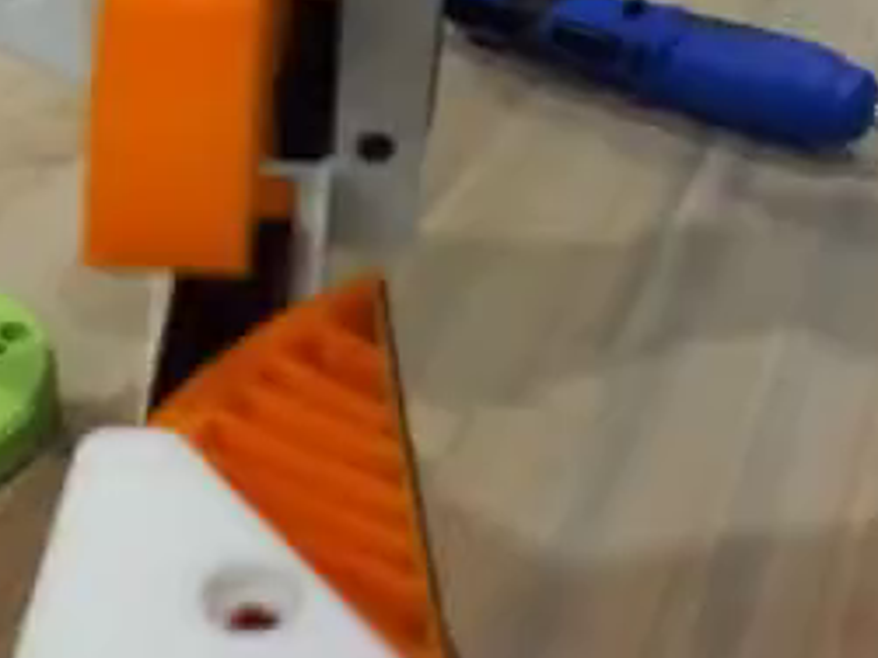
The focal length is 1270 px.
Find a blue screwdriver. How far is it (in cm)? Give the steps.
Pixel: (764, 85)
Endpoints: (667, 105), (695, 14)
Apparent size = √((695 - 667)² + (105 - 14)²) = 95 px
Real size ≈ 4.2 cm
Distance from the camera = focal length · real size / apparent size = 1270 · 4.2 / 95 = 56.1 cm
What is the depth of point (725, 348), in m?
0.46
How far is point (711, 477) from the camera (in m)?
0.41
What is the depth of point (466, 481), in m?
0.40
